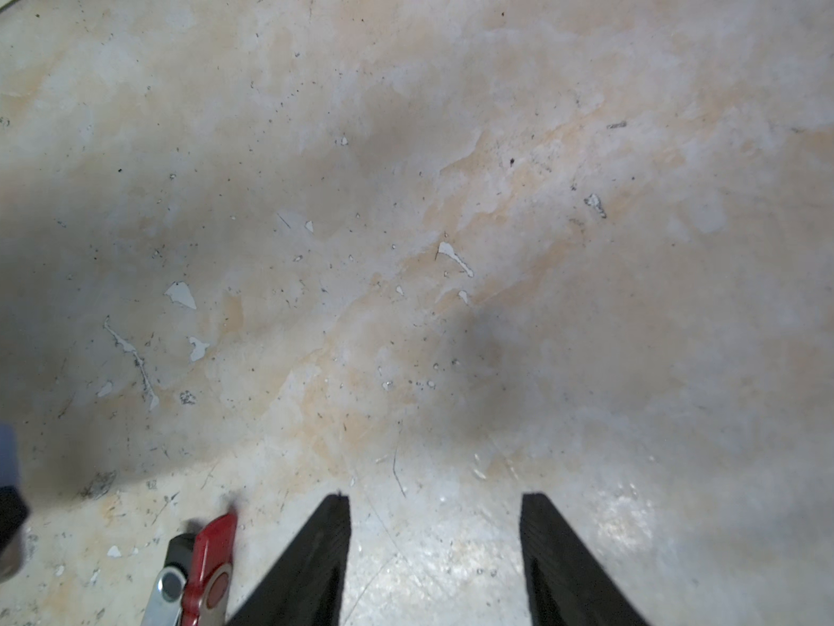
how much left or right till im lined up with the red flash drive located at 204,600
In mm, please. Left by 91 millimetres
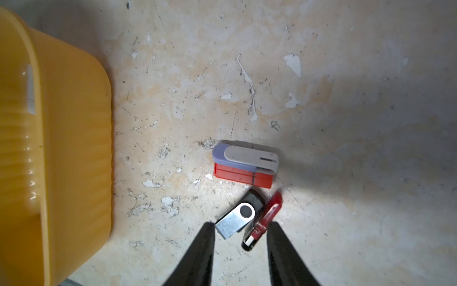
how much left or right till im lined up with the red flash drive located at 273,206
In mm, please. Right by 35 millimetres
